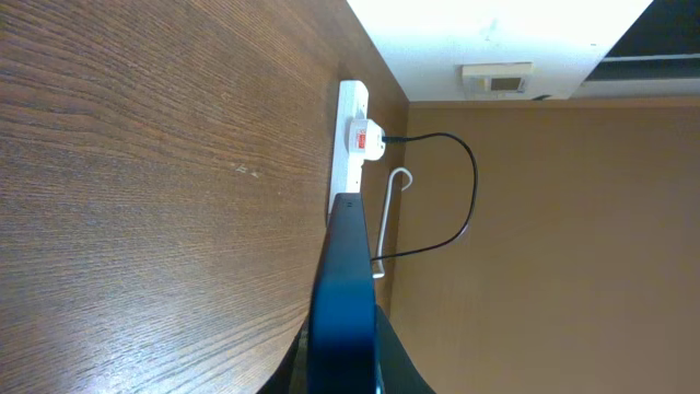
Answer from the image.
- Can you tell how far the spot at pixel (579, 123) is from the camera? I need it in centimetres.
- Its depth is about 78.4 cm.
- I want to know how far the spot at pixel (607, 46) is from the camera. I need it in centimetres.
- I'd say 54.0 cm.
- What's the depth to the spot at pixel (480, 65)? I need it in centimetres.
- I'd say 64.6 cm.
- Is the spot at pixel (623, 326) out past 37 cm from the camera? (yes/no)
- Yes
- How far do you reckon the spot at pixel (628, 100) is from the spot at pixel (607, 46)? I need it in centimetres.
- roughly 29.8 cm
